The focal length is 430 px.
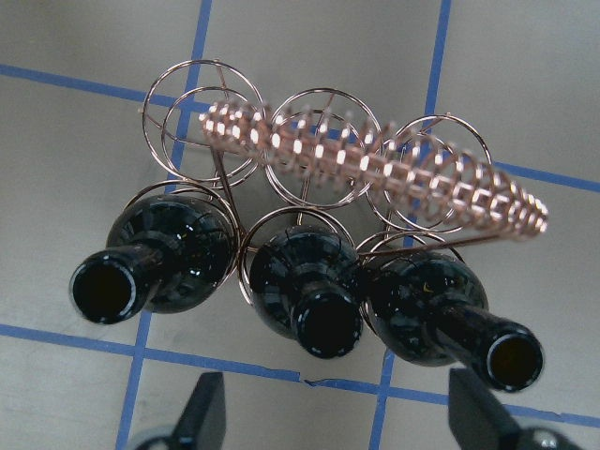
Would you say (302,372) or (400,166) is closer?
(400,166)

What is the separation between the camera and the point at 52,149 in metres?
0.406

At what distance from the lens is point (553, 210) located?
0.439 metres

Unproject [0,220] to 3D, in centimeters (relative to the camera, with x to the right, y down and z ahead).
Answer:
(-28.5, -0.2, 40.2)

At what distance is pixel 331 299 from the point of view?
0.170 m

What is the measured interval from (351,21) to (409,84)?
85mm

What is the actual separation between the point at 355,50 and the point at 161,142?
0.209 metres

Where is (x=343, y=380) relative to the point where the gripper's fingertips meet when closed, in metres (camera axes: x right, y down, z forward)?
(0.026, 0.093, 0.262)

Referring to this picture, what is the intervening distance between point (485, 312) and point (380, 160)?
13.4cm

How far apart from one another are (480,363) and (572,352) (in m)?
0.337

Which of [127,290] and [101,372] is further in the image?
[101,372]

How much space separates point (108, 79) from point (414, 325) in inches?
14.05

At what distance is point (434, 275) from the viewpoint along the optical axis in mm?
251

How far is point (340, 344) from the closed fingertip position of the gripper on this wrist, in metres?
0.016

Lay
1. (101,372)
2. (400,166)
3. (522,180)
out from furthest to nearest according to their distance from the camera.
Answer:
(522,180), (101,372), (400,166)

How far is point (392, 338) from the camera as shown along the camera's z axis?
262mm

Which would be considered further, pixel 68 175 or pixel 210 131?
pixel 68 175

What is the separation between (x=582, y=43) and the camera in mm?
445

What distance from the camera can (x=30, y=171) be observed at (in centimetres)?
40.5

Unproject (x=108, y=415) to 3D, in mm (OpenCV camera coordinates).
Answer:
(-185, 181, 405)

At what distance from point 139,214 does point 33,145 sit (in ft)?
0.785

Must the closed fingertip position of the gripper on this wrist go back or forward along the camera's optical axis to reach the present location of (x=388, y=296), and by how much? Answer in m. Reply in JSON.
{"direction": "forward", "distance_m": 0.105}

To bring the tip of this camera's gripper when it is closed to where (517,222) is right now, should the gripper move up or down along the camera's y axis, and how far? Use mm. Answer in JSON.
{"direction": "up", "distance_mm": 60}

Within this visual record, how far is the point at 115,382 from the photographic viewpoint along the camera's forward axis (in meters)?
0.406

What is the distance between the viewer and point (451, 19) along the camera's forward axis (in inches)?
17.17

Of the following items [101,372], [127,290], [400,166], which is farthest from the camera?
[101,372]

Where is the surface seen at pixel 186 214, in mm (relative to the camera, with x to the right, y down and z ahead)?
(-67, -5, 245)
